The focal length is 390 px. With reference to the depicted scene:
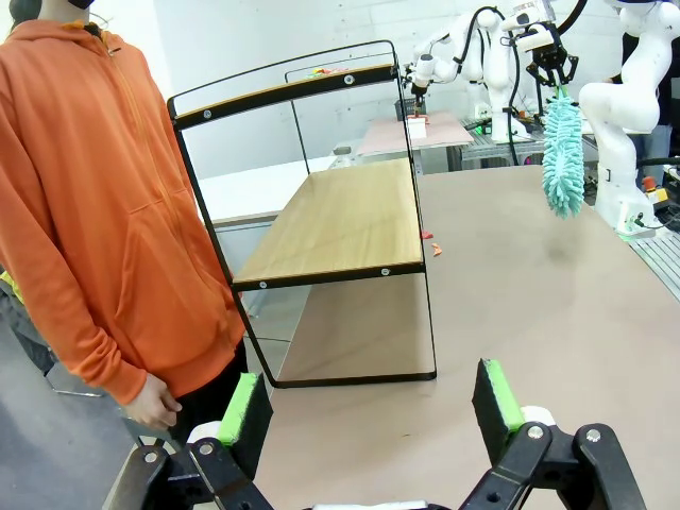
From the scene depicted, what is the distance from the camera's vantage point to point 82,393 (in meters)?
1.783

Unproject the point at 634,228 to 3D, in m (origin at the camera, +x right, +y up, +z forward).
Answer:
(0.787, 0.085, 0.814)

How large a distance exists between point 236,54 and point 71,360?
255.0 centimetres

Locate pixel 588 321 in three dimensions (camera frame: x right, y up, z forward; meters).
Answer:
(0.339, -0.083, 0.447)

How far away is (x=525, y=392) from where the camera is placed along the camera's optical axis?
380 mm

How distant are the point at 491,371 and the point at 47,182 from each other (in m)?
0.528

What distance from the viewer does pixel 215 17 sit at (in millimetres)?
2074

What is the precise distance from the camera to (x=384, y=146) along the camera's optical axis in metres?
2.022

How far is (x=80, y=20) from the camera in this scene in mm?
411

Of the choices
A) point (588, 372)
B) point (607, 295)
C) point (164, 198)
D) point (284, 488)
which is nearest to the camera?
point (284, 488)

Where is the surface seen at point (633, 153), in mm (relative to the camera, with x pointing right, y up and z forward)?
(768, 281, 772)

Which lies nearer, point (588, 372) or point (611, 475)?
point (611, 475)

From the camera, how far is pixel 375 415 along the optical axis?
0.402 meters

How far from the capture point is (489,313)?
0.513m

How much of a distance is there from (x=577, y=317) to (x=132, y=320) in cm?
64.6

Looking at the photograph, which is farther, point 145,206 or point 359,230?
point 145,206

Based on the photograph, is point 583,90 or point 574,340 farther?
point 583,90

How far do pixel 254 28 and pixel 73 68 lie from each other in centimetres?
280.8

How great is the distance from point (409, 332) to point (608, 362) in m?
0.271

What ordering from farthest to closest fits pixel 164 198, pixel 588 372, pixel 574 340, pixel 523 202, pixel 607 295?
pixel 523 202, pixel 164 198, pixel 607 295, pixel 574 340, pixel 588 372

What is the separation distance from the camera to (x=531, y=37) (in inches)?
23.69

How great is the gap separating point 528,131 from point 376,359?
6.405ft

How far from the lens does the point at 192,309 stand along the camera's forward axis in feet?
1.914
